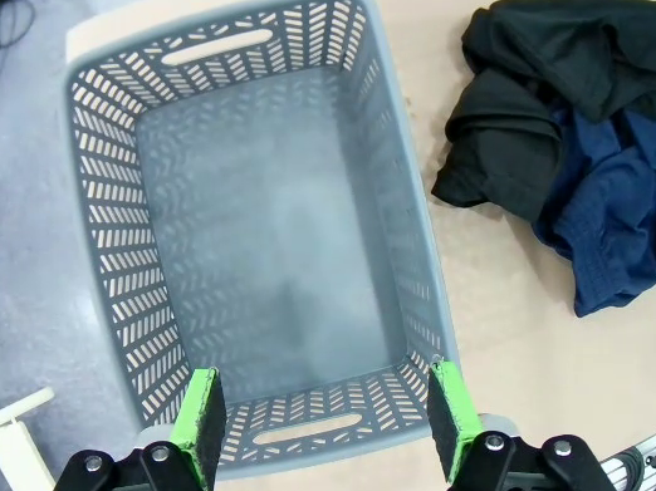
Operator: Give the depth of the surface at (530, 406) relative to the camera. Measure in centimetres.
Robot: 41.0 centimetres
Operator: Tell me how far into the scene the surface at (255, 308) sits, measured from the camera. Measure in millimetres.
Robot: 394 millimetres
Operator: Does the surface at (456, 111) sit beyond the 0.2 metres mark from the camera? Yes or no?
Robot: yes
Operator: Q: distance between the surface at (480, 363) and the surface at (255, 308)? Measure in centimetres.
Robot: 21.7 centimetres
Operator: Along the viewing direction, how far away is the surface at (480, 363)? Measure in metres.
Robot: 0.406 metres
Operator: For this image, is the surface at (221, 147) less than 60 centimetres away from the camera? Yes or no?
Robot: yes
